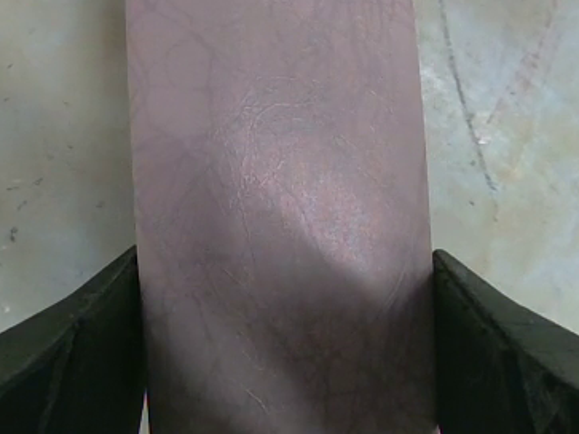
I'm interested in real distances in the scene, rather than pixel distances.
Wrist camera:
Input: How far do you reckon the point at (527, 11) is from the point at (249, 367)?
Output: Best guess: 0.119 m.
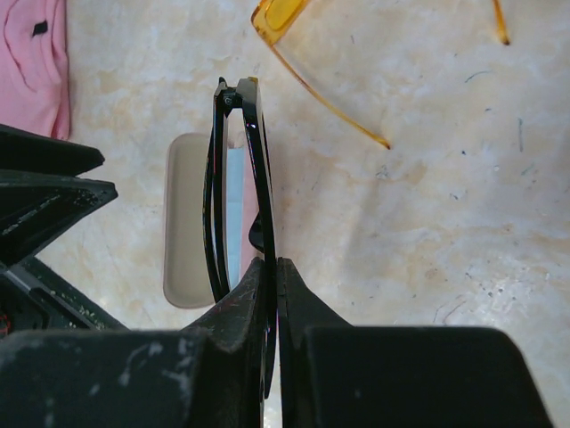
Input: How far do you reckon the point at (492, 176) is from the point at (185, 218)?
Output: Best guess: 0.261 m.
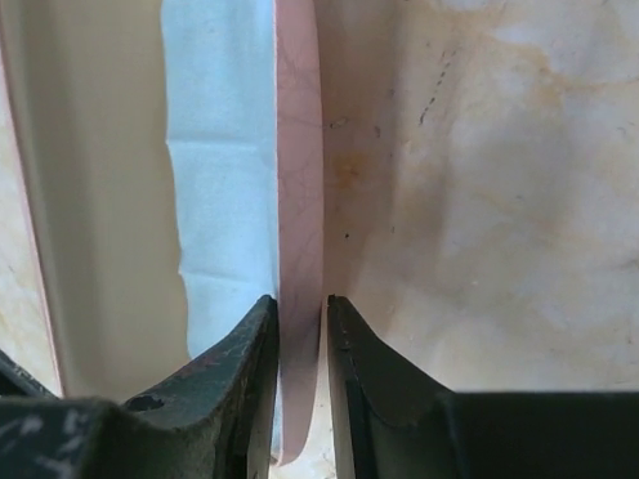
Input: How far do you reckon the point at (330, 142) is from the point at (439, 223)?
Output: Best guess: 0.043 m.
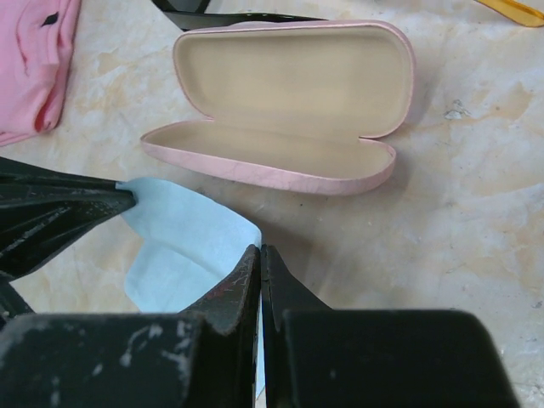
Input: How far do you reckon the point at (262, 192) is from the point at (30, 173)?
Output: Best guess: 0.130 m.
